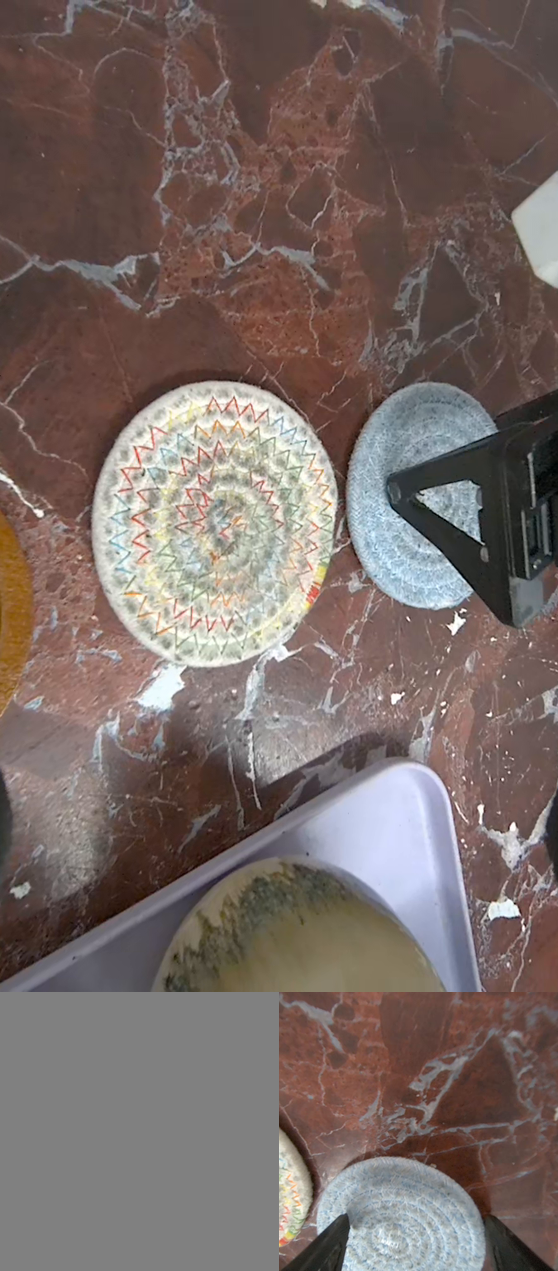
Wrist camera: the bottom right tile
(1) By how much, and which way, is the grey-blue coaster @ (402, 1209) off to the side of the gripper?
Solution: Left by 0.8 cm.
